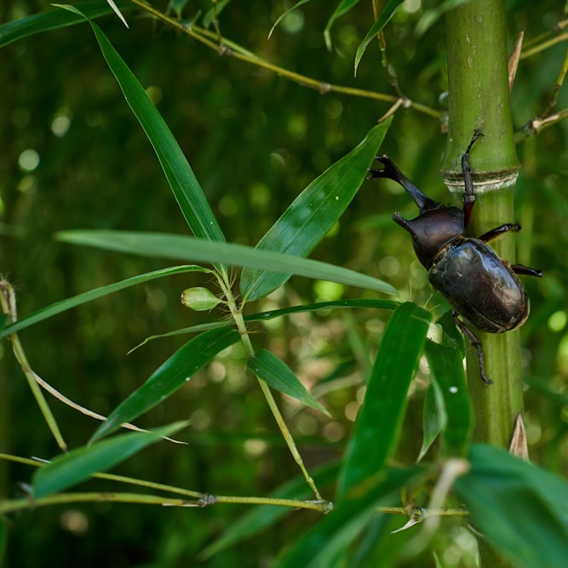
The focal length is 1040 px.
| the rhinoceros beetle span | 6.6 cm |
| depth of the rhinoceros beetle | 32.8 cm |
